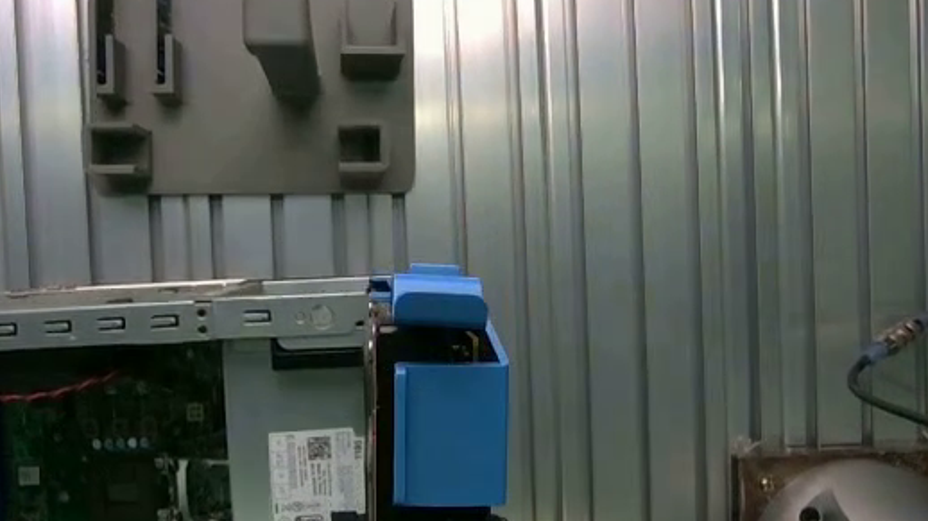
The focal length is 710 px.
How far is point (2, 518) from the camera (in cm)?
44.0
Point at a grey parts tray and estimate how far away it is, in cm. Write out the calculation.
Location: (197, 97)
Endpoints: (91, 20), (411, 17)
Apparent span = √((411 - 91)² + (20 - 17)²) = 320 px
Actual span ≈ 20.1 cm
Depth = focal length · actual span / apparent span = 710 · 20.1 / 320 = 44.6 cm
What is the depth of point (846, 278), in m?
0.485
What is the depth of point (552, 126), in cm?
47.2
